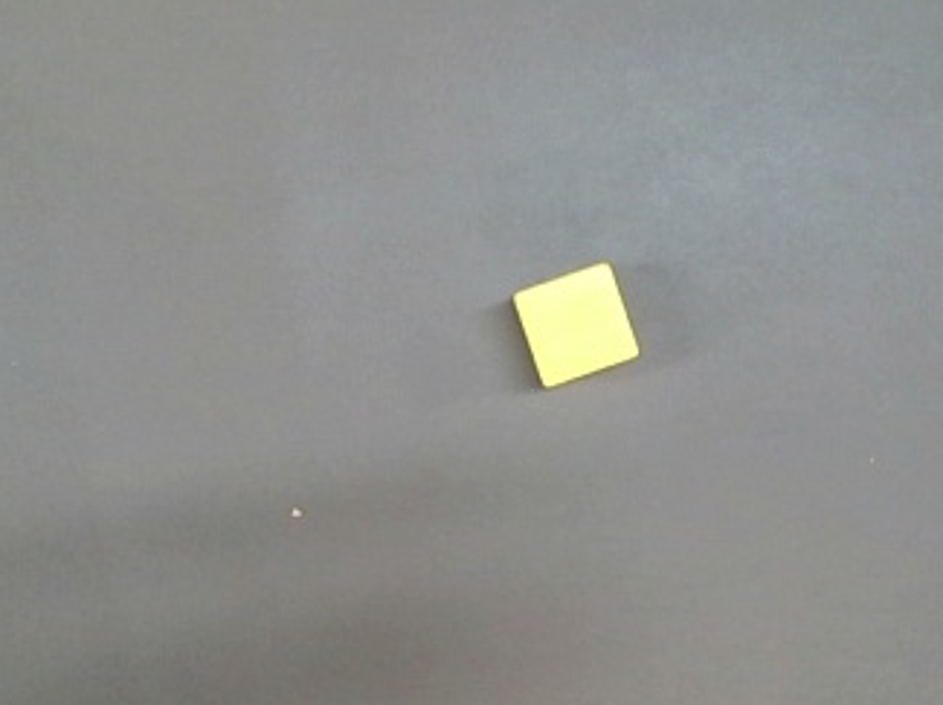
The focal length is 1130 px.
Does the yellow block near (573, 317) measure less than 20 mm from side to side? Answer yes or no. -> No.
